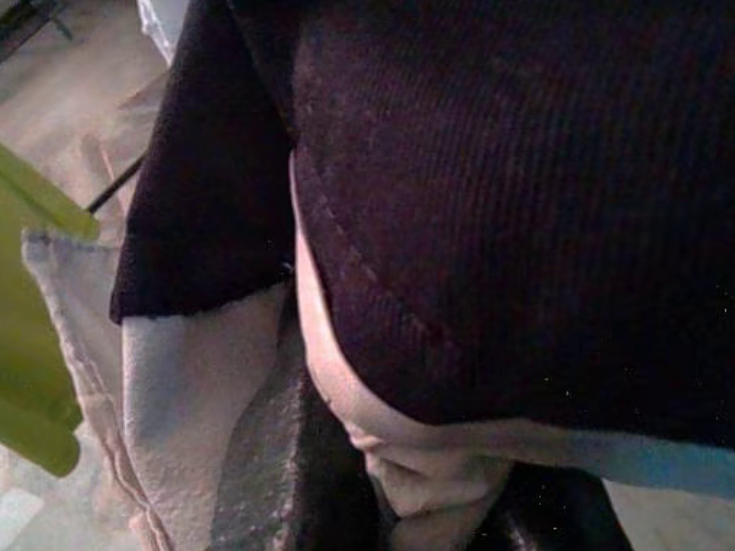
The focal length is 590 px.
Which one is more distant from the lens: pixel column 139, row 311 or pixel column 274, row 527?
=> pixel column 139, row 311
What depth does the camera see pixel column 158, row 202 at?
=> 7.7cm
Checking: how far is pixel column 179, row 73 from my camera right now?
=> 7.1cm
Range to pixel column 164, row 441?
=> 8.2cm
From the viewpoint of this shot, is pixel column 370, row 282 under 4.3cm away? Answer yes or no.
=> no
How far off is pixel column 229, row 132 from whoever took this picture?
=> 7.4cm
Pixel column 158, row 202 to pixel column 139, row 311, how far?
=> 1.5cm
